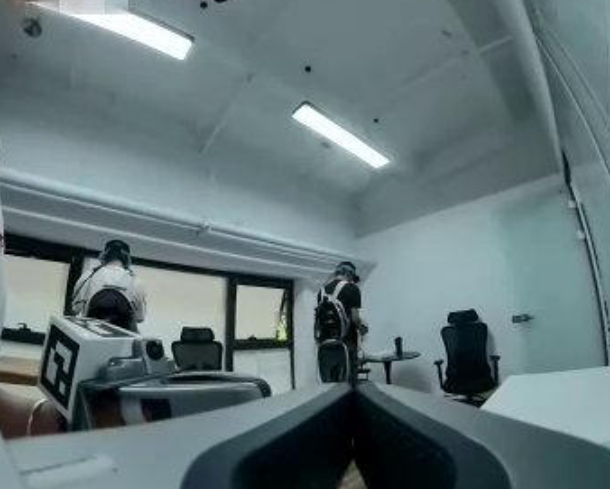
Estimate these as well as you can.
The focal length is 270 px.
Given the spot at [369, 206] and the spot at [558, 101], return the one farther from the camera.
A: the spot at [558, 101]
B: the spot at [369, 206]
B
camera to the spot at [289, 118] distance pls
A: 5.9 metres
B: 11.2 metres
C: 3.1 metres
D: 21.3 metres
C
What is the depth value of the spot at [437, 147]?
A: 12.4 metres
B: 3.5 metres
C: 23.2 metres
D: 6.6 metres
B
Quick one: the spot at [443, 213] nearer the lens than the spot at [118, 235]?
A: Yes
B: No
B
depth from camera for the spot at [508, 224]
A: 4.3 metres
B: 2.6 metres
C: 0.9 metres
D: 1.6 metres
B
